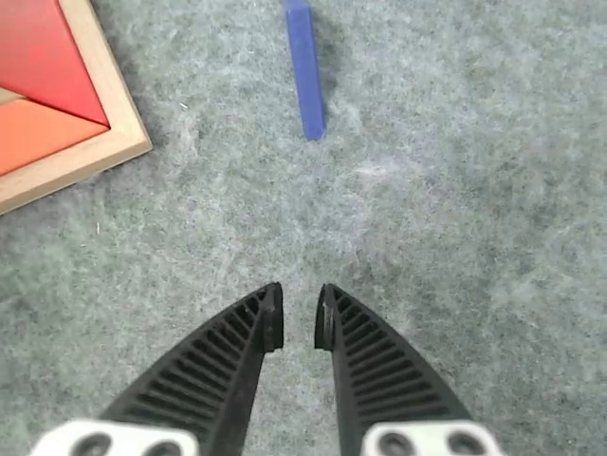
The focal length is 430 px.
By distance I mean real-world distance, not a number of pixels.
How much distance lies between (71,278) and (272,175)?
0.086 metres

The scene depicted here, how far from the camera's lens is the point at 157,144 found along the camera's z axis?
0.173 metres

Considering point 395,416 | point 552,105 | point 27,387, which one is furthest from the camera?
point 552,105

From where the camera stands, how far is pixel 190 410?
3.29 inches

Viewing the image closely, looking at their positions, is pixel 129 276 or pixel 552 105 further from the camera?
pixel 552 105

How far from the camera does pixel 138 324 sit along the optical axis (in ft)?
0.526

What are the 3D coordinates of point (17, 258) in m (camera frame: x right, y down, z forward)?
(-0.112, 0.011, 0.162)

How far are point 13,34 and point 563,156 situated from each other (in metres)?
0.228

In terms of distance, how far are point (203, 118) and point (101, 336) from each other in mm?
93

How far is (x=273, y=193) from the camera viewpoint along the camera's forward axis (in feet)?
0.561

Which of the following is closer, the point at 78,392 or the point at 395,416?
the point at 395,416

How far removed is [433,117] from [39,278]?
0.168m

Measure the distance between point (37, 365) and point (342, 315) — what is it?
0.118 meters

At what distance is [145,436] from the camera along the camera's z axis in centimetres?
7.2

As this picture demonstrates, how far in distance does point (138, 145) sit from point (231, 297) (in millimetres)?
69

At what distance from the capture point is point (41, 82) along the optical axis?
16.4cm

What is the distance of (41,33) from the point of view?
0.547ft

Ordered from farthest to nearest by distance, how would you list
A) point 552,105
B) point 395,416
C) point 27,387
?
1. point 552,105
2. point 27,387
3. point 395,416

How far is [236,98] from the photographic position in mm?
177

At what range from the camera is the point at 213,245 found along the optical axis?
0.546 ft

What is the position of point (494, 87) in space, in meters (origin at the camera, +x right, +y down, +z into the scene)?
(0.078, -0.060, 0.184)

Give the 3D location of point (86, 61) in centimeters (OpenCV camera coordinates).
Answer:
(-8.8, -6.5, 16.6)

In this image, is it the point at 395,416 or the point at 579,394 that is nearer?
the point at 395,416
